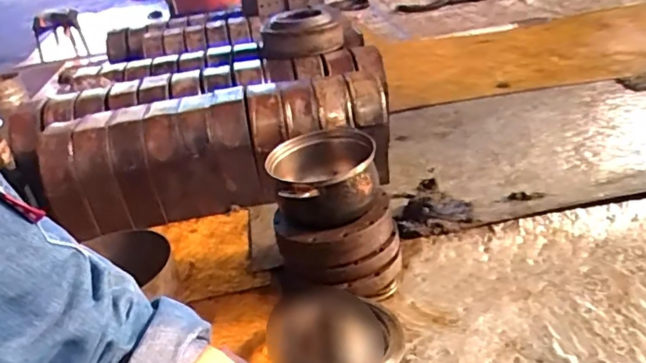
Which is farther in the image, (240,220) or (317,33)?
(317,33)

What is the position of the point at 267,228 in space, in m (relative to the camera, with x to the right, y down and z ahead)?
(-0.144, 0.122, 1.405)

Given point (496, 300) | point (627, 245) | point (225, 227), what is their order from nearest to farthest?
1. point (496, 300)
2. point (627, 245)
3. point (225, 227)

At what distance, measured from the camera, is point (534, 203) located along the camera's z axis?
1.320m

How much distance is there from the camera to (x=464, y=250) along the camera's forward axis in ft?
3.782

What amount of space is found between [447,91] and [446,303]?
1307 millimetres

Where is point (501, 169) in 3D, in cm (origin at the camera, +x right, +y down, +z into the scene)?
(50.1, -3.5, 153.1)

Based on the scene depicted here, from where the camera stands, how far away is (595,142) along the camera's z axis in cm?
164.7

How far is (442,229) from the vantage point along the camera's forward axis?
47.37 inches

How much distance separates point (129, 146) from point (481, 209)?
2.942 ft

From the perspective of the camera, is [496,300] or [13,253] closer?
[13,253]

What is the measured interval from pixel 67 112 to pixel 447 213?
47.19 inches

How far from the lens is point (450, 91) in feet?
7.151

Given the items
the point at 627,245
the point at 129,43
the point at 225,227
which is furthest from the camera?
the point at 129,43

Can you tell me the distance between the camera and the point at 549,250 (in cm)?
114.1

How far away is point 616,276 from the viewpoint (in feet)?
3.567

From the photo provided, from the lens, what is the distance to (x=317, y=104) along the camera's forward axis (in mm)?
1430

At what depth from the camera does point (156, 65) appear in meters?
2.006

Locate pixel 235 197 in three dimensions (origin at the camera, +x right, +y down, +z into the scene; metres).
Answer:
(-0.232, 0.042, 1.438)

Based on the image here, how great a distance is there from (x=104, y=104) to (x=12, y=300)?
5.005 ft

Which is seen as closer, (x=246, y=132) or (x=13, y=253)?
(x=13, y=253)

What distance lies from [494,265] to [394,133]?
738 mm

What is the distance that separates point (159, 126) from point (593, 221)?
1.081 meters
